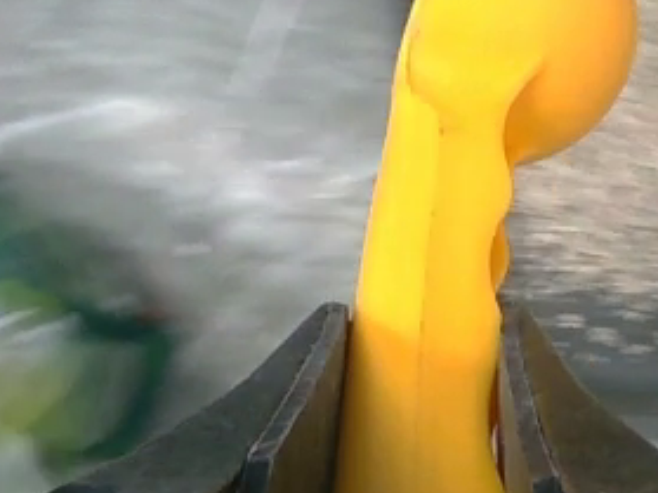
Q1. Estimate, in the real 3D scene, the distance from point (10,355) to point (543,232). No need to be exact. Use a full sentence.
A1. Going straight from point (10,355) to point (543,232) covers 0.22 meters.

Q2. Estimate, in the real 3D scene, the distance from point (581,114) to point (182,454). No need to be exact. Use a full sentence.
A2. Going straight from point (581,114) to point (182,454) covers 0.12 meters.

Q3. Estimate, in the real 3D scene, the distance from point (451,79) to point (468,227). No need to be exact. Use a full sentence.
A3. Going straight from point (451,79) to point (468,227) covers 0.03 meters.

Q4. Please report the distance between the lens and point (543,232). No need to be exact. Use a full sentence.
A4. The estimated depth of point (543,232) from the camera is 0.41 meters.

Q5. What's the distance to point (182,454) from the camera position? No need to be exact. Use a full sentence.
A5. Looking through the camera, point (182,454) is about 0.09 meters away.

